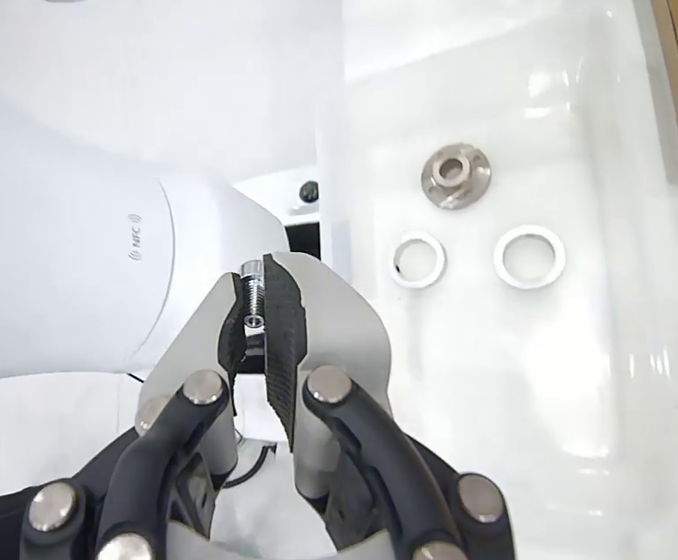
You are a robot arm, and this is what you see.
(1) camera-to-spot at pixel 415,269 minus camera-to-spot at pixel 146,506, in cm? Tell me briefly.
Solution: Roughly 32.0 cm farther from the camera.
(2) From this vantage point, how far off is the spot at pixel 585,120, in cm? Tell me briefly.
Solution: Looks like 33.8 cm.
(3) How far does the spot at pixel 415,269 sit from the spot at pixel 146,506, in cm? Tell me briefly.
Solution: Looks like 33.6 cm.
